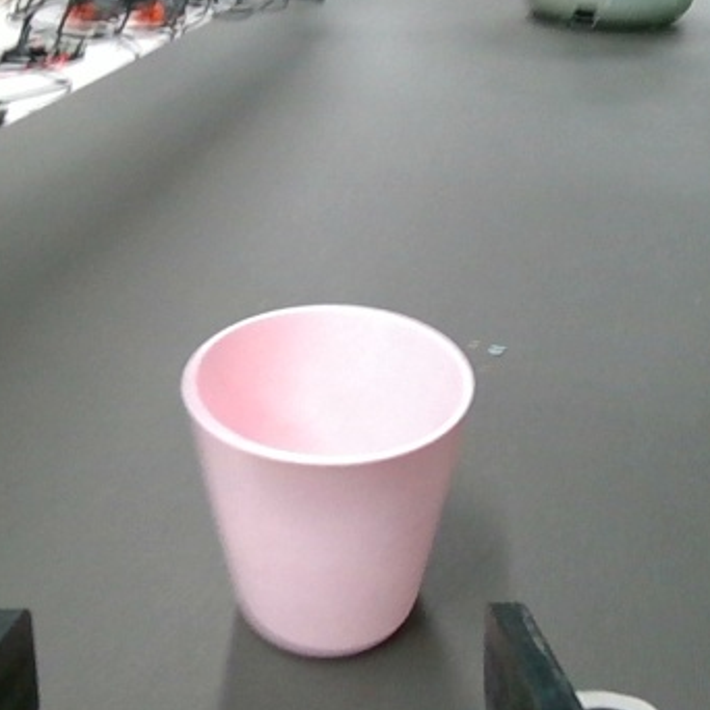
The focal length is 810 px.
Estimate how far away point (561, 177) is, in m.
0.594
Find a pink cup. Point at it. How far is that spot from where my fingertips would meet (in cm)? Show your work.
Where the fingertips would meet: pixel (265, 663), depth ≈ 16.4 cm
Pink cup: pixel (324, 407), depth ≈ 25.2 cm
Forward = object depth − fingertip depth = 25.2 − 16.4 = 8.8 cm
Right of the fingertips ≈ 1.3 cm
Down from the fingertips ≈ -4.7 cm
Straight-line distance = √(forward² + right² + down²) = √(8.8² + 1.3² + (-4.7)²) = 10.1 cm
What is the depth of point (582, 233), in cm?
50.3
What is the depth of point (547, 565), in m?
0.263
